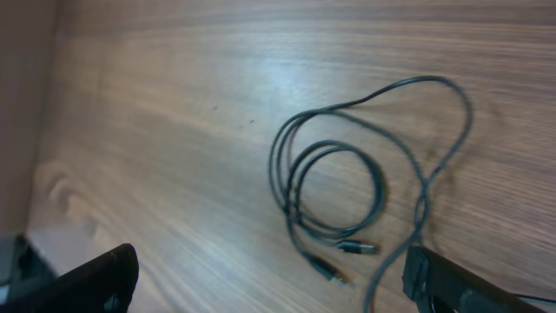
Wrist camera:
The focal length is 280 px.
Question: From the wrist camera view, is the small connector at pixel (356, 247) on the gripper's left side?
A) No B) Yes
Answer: A

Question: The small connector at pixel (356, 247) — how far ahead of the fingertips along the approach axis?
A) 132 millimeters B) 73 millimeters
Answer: A

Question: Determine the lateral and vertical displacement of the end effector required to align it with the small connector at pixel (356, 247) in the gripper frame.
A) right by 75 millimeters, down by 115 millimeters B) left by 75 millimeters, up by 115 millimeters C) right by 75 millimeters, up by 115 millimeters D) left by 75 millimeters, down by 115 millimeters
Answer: A

